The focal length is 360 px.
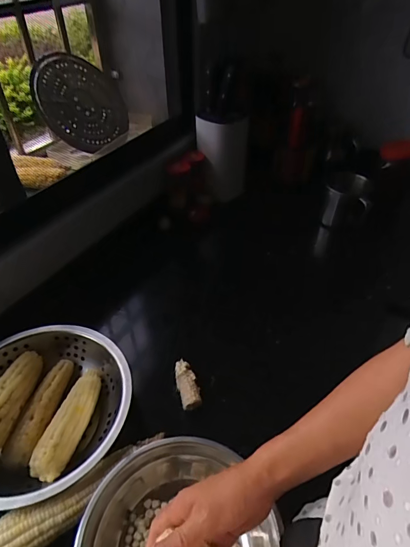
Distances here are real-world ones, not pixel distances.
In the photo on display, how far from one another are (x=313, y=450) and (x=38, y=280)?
1.939ft

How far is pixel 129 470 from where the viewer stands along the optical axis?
0.460 m

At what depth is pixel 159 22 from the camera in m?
0.908

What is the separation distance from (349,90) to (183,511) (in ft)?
3.550

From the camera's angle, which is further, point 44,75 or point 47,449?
point 44,75

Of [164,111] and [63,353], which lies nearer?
[63,353]

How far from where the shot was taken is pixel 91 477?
464mm

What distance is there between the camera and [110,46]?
40.99 inches

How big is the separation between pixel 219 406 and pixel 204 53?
2.574 ft

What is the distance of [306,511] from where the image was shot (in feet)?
1.245

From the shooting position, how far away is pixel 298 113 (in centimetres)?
102.6

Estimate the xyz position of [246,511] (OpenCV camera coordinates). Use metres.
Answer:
(0.039, 0.223, 0.339)

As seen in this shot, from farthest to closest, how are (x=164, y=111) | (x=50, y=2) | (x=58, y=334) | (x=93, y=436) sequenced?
(x=164, y=111), (x=50, y=2), (x=58, y=334), (x=93, y=436)

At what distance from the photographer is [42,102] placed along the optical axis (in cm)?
92.3

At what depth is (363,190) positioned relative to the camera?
0.911 metres

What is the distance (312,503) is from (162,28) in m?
1.035

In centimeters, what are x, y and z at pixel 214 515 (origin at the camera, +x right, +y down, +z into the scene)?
(0.9, 22.0, 33.0)

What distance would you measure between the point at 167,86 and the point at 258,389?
2.776ft

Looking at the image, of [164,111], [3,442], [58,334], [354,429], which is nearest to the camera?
[354,429]

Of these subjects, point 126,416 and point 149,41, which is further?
point 149,41

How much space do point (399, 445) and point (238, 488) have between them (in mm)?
217

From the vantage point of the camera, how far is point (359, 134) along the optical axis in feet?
3.701

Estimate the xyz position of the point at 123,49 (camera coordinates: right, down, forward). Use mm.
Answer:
(-228, -629, 1017)
